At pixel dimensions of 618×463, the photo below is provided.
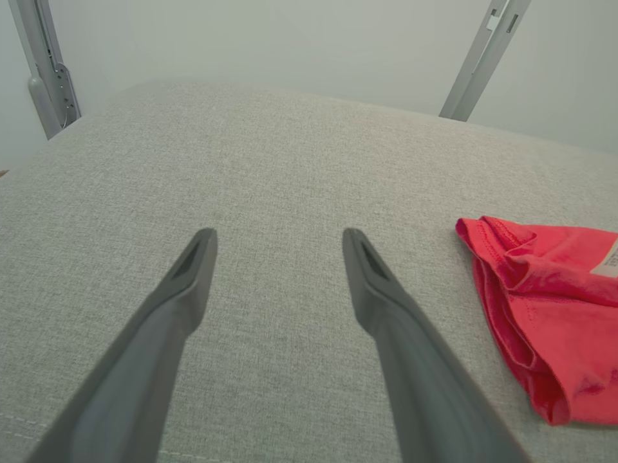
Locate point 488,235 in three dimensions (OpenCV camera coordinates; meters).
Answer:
(0.138, 0.002, 0.260)

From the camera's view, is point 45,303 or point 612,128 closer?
point 45,303

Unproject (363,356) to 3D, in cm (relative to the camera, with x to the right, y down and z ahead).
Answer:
(3.2, 7.5, 19.6)

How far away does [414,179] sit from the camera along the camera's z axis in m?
0.321

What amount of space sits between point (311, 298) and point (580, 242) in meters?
0.229

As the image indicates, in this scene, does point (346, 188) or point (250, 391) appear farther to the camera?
point (346, 188)

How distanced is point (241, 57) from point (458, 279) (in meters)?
0.697

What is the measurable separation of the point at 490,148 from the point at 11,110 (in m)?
0.870

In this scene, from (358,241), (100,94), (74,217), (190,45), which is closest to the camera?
(358,241)

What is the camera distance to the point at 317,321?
203mm

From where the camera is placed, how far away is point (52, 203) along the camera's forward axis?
22.3 centimetres

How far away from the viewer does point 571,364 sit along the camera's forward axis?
19.4 centimetres

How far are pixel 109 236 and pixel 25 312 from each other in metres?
0.068

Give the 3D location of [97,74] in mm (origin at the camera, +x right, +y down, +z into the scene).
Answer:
(-546, -411, 733)

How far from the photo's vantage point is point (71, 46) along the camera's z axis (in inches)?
26.91

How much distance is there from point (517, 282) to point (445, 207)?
96mm

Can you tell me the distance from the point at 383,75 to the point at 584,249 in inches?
23.75

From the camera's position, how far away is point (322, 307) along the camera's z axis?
209 millimetres

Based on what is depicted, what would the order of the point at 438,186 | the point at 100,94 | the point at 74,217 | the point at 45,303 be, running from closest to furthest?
the point at 45,303
the point at 74,217
the point at 438,186
the point at 100,94

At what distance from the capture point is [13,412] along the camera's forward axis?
0.145m

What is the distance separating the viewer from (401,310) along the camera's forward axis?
76 mm

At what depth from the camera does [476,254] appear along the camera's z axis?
0.805 ft

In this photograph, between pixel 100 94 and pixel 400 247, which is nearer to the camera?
pixel 400 247
